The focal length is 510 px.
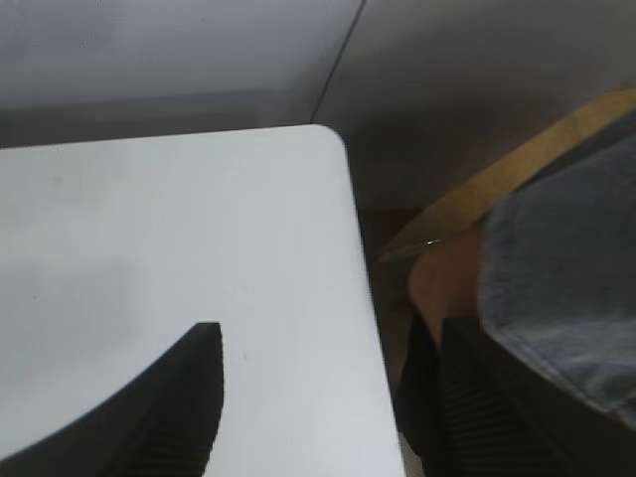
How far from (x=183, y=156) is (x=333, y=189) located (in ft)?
0.45

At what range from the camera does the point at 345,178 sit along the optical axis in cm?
47.4

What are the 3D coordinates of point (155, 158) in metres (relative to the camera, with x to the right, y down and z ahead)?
(-0.141, -0.059, 0.436)

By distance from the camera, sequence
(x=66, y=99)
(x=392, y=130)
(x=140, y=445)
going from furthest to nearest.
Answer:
(x=392, y=130) > (x=66, y=99) > (x=140, y=445)

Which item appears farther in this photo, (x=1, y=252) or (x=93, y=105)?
(x=93, y=105)

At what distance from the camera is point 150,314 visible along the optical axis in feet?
1.31

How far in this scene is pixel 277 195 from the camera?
0.45 meters

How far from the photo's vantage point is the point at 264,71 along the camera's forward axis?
1.706ft

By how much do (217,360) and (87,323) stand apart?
1.042ft

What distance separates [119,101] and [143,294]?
22.6 centimetres

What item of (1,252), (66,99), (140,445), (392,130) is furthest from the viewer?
(392,130)

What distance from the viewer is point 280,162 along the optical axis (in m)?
0.46

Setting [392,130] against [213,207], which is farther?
[392,130]

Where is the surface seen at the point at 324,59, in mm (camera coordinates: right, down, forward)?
(3, -171, 520)

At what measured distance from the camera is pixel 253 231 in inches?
17.28

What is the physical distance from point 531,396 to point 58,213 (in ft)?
1.33

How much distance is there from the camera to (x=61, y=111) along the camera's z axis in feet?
1.70

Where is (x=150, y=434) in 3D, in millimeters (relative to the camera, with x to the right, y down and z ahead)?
(-25, 31, 76)

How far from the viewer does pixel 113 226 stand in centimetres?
41.3

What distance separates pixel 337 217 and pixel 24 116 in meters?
0.33

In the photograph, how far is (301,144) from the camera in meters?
0.47

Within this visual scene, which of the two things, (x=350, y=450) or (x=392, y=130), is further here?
(x=392, y=130)

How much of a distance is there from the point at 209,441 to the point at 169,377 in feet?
0.08
